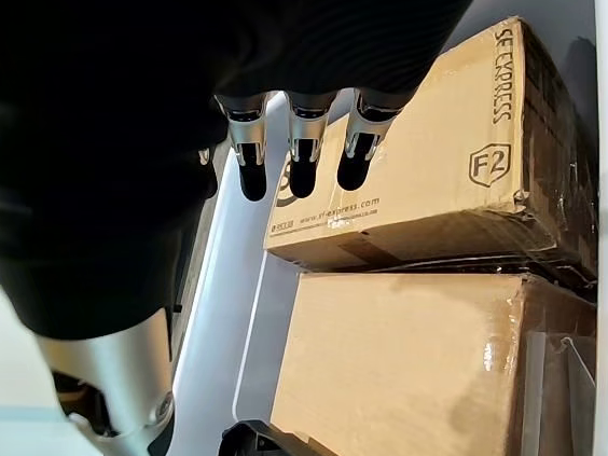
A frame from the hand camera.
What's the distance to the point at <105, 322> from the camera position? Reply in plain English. About 6.1 cm from the camera.
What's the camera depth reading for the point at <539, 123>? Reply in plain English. I'd say 25.1 cm.
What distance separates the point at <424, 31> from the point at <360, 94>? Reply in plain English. Best guess: 4.8 cm.
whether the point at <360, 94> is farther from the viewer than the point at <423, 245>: No.
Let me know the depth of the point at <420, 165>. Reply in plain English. The camera is 27.1 cm from the point at <420, 165>.
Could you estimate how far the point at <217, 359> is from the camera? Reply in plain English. Looks like 41.4 cm.
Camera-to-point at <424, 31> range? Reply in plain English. Somewhere near 7.5 cm.
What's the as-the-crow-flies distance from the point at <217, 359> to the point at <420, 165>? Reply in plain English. About 32.5 cm apart.
